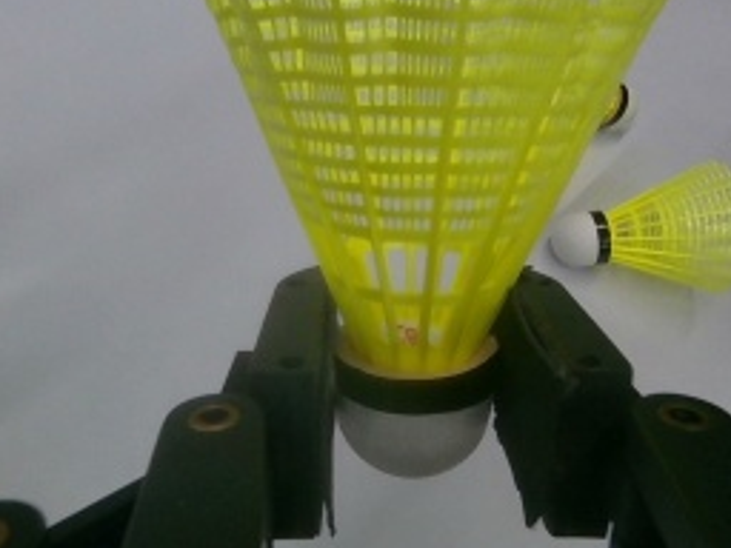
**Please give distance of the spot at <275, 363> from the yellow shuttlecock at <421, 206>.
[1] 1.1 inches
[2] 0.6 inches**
[1]

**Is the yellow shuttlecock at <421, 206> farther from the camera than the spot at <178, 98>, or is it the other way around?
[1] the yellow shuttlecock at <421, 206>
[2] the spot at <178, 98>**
[2]

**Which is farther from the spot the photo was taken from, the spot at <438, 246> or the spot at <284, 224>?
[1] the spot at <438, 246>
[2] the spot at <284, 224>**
[2]

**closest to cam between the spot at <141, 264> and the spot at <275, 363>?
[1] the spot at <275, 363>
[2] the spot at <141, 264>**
[1]

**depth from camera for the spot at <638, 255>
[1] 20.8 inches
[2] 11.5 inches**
[2]

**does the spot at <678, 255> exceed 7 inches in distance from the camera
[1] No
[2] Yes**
[2]

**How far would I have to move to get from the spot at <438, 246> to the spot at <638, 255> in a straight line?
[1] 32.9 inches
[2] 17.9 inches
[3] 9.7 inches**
[3]

